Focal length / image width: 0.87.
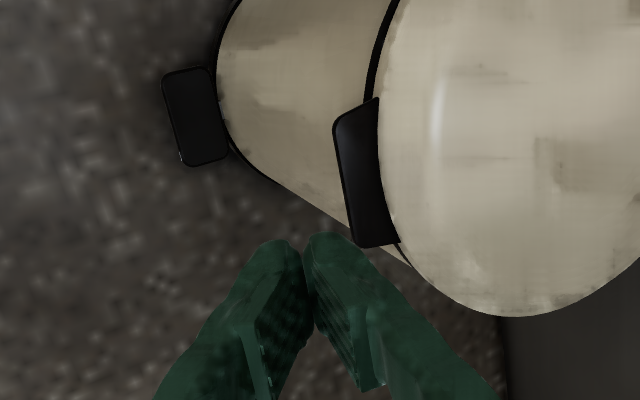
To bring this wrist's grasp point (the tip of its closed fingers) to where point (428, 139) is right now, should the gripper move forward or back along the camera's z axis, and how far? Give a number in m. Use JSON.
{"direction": "forward", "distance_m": 0.089}

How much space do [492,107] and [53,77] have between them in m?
0.427

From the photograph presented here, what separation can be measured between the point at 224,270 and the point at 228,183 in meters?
0.103

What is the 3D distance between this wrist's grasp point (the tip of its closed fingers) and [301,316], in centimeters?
1.4

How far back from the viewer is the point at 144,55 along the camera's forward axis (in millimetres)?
551

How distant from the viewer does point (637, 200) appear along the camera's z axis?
0.315 metres

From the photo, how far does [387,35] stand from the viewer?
0.874ft

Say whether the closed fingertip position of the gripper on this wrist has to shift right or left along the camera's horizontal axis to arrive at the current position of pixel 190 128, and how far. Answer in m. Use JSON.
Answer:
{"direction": "left", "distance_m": 0.122}

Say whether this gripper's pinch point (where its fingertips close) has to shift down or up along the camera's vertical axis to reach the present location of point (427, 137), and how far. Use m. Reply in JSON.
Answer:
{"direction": "up", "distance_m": 0.055}

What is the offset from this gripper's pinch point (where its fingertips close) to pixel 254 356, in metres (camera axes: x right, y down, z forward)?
(-0.012, 0.013, -0.039)

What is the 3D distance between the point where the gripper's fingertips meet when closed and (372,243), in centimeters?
11.4

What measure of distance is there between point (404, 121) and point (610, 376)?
57.3 centimetres

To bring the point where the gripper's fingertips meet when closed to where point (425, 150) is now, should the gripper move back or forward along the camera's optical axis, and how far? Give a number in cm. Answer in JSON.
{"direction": "forward", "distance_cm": 9.1}

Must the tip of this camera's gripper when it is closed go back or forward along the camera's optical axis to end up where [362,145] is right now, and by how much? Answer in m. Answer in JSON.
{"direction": "forward", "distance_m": 0.094}

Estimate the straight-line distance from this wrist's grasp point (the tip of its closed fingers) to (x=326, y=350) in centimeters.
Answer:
58.1

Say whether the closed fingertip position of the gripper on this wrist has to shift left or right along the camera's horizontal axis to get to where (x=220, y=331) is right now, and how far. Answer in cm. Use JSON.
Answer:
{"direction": "left", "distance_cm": 2.0}

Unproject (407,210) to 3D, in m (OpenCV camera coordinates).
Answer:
(0.044, 0.005, 0.280)

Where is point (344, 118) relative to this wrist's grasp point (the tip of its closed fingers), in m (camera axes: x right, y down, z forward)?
(0.015, -0.063, 0.086)

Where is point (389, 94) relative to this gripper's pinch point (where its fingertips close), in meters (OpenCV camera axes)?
(0.037, -0.075, 0.089)

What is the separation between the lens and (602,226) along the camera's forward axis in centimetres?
31.0
